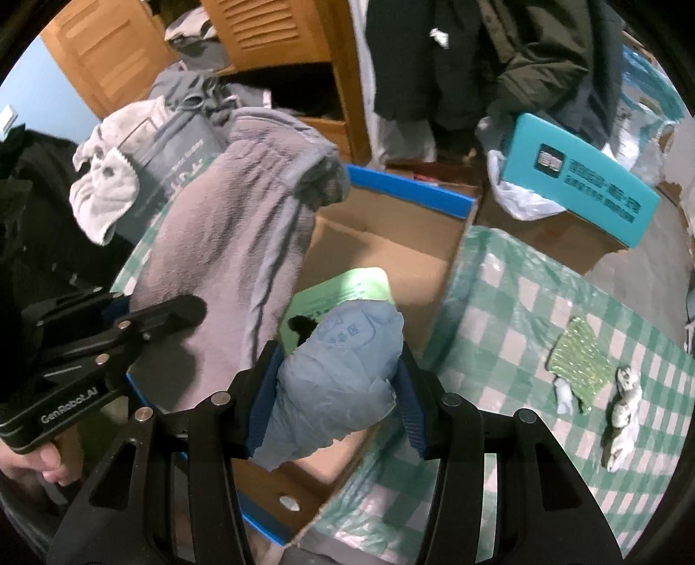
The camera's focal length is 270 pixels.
Point to the green checked tablecloth. (520, 304)
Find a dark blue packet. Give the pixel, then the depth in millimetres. No dark blue packet in view, so I can't say.
Can you tell me which is farther away, pixel (462, 405) or pixel (237, 229)? Pixel (237, 229) is deeper.
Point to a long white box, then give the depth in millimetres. This image doesn't seem to have a long white box in it.
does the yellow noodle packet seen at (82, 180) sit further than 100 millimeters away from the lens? I can't see the yellow noodle packet here.
